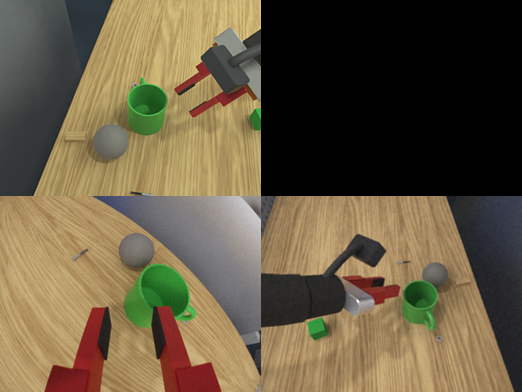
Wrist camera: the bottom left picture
Question: Can you see whether the point at column 204, row 337 or the ball at column 136, row 250 is farther from the camera? Format: JSON
Answer: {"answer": "point at column 204, row 337"}

Question: Can you see whether the block at column 156, row 245 or the point at column 126, row 245 is farther from the camera? Format: JSON
Answer: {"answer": "block at column 156, row 245"}

Question: Can you see whether the point at column 62, row 271 or the point at column 195, row 314 is farther from the camera? Format: JSON
Answer: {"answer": "point at column 62, row 271"}

Question: Can you see whether the point at column 196, row 265 or the bolt at column 79, row 255 is farther from the camera? Format: JSON
Answer: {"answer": "point at column 196, row 265"}

Question: Please tell me the depth of the mug at column 158, row 294 as seen from the camera. I need it in cm. Format: JSON
Answer: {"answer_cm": 22.4}

Question: what depth is the point at column 43, row 223 at
I need it in cm. Format: JSON
Answer: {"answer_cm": 22.1}

Question: Distance from the ball at column 136, row 250 to the block at column 156, row 245? I need it in cm. Format: JSON
Answer: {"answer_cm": 10.6}

